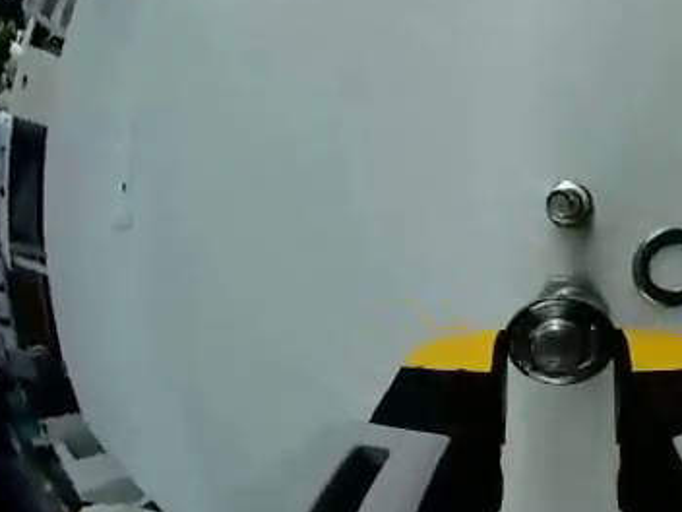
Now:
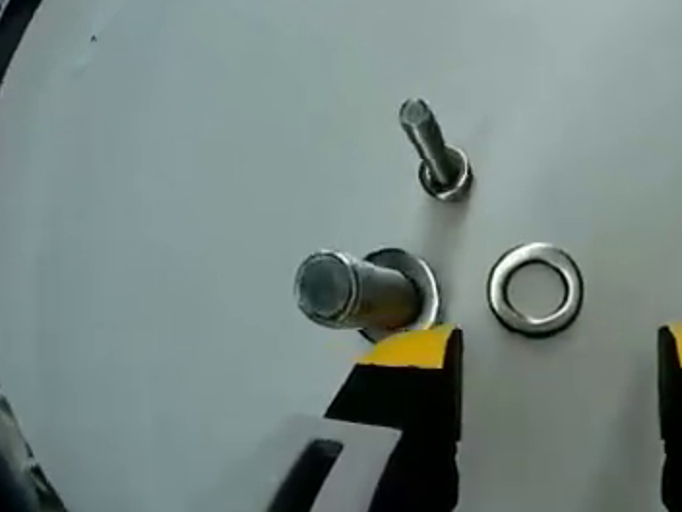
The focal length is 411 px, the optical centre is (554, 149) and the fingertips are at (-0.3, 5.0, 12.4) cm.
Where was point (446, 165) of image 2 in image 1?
[572, 205]
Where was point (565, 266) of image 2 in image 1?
out of view
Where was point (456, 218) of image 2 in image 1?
[586, 234]
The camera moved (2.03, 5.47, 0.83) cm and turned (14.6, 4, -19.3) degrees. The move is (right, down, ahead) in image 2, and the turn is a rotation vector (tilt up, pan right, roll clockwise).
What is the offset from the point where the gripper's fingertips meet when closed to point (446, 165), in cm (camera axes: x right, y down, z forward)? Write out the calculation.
In image 1: (572, 205)
Lens distortion: small
With the camera's turn undone = (572, 205) rotated by (-14.6, -4, 19.3) degrees = (505, 314)
Shift in y = 314 - 165 = 149 px
Pixels from centre = 314 - 149 = 165 px
Depth = (focal length * move down - pixels from centre * move ahead) / shift = (411 * 5.47 - 165 * 0.83) / 149 = (2248.17 - 136.95) / 149 = 2111.22 / 149 = 14.2 cm
Right of the camera = (x - centre x) * depth / focal length = (446 - 554) * 14.2 / 411 = -3.7 cm
Down from the camera = (y - centre y) * depth / focal length = (165 - 149) * 14.2 / 411 = 0.6 cm
From the fingertips = (right, down, depth) - fingertips = (-3.7, 0.6, 14.2) - (-0.3, 5.0, 12.4) = (-3.4, -4.4, 1.8) cm
Would the fingertips close on that exact spot? no
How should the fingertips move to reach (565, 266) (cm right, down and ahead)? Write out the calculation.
In image 1: out of view, so can't triangulate
Depth by eye: about 15.4 cm
Right of the camera = (x - centre x) * depth / focal length = (565 - 554) * 15.4 / 411 = 0.4 cm
Down from the camera = (y - centre y) * depth / focal length = (266 - 149) * 15.4 / 411 = 4.4 cm
From the fingertips = (right, down, depth) - fingertips = (0.4, 4.4, 15.4) - (-0.3, 5.0, 12.4) = (0.7, -0.6, 3.0) cm
Would the fingertips close on that exact spot? no
